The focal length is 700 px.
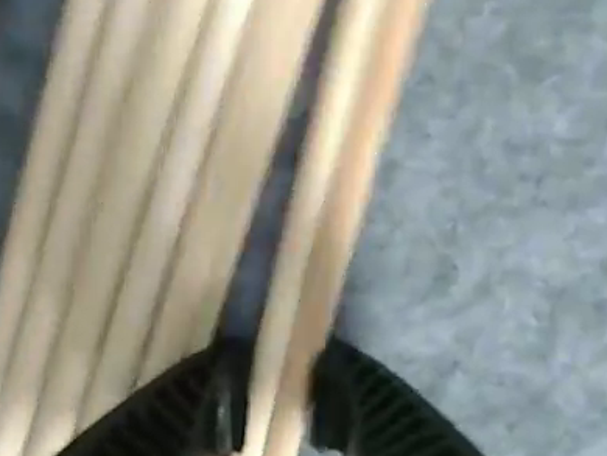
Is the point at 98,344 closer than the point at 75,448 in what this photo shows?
No

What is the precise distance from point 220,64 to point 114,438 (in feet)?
0.180

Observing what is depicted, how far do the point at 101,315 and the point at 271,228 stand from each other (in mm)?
31

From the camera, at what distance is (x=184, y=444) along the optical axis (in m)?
0.095

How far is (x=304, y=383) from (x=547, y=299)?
42 mm

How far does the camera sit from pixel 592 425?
12.0 cm

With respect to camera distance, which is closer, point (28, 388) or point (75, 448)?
point (75, 448)

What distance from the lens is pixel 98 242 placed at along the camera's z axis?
4.35 inches

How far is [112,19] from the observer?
102 mm

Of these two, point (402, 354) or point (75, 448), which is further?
point (402, 354)

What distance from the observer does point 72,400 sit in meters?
0.117

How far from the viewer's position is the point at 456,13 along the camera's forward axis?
0.341 feet

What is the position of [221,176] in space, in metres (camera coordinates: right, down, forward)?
(-0.013, -0.008, 0.108)

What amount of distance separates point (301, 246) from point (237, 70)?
1.13 inches

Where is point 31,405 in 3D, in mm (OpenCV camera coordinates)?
(-45, 30, 117)

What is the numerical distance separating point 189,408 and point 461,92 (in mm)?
62

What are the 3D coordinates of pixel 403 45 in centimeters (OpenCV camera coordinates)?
(1.5, -2.7, 10.4)

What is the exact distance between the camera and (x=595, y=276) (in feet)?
0.374

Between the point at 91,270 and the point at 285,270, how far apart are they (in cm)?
3.1

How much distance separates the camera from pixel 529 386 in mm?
119

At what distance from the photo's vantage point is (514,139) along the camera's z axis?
0.108 meters
